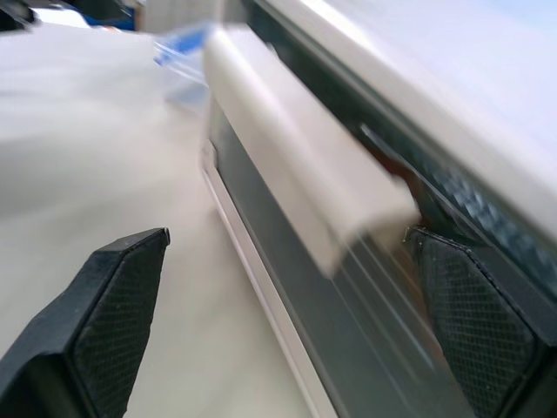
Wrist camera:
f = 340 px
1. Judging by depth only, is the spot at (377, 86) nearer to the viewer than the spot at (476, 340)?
no
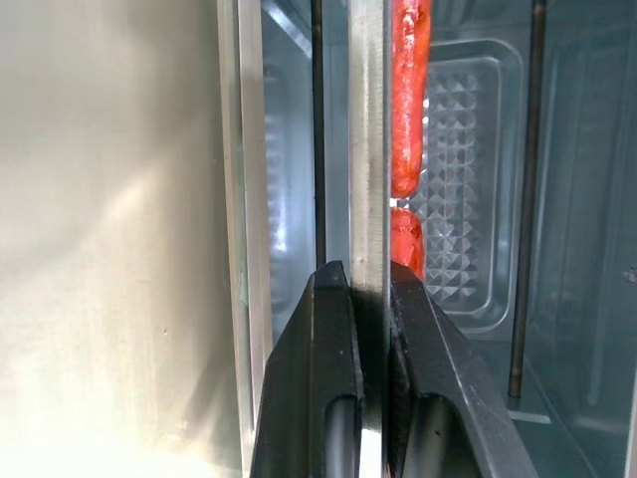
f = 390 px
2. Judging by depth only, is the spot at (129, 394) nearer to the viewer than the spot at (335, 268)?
no
